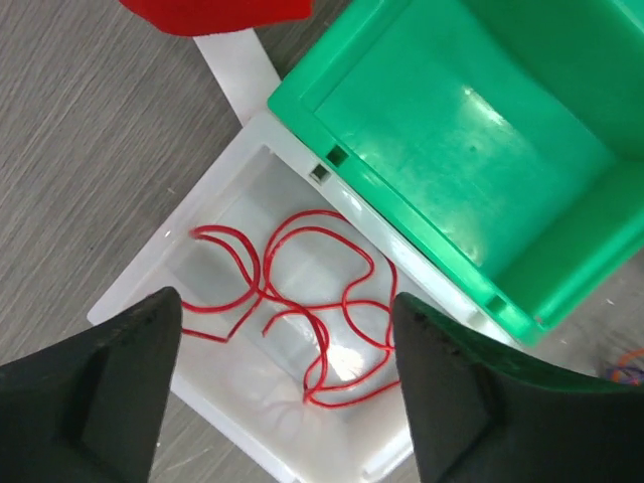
[request] Report the depth value at the green plastic bin at column 509, row 116.
[reply] 237 millimeters
[request] So how far away from us is the white plastic bin at column 317, row 445 in this picture?
[reply] 232 millimeters
[request] To grab the green plastic bin at column 509, row 116, do I steer left or right?
[reply] Right
[request] Relative to where the hand is now, is the white plastic bin at column 317, row 445 left or right?
[reply] Right
